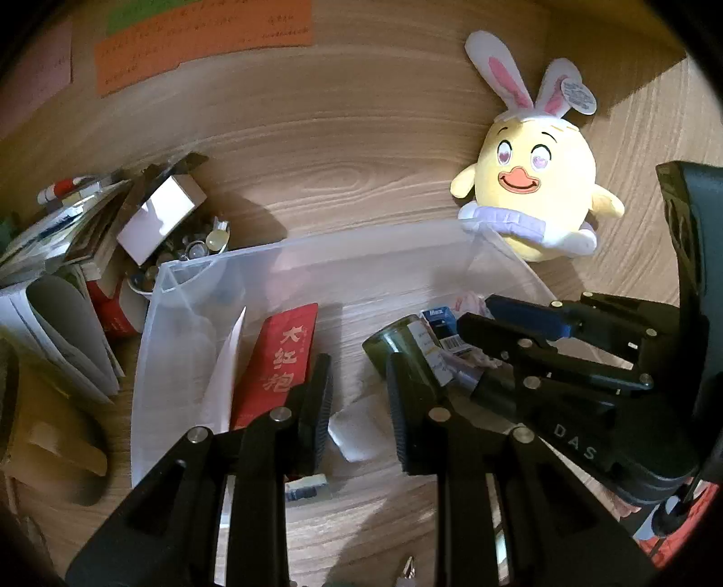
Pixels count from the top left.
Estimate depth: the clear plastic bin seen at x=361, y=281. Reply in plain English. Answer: Its depth is about 22.7 cm.
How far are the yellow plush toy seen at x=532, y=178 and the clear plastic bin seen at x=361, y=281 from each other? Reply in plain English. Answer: ~20.2 cm
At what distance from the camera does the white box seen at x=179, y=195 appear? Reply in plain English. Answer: Looks like 16.8 cm.
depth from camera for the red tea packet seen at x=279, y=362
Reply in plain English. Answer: Close to 17.5 cm.
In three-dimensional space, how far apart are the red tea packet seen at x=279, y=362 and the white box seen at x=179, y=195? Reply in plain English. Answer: 14.6 cm or so.
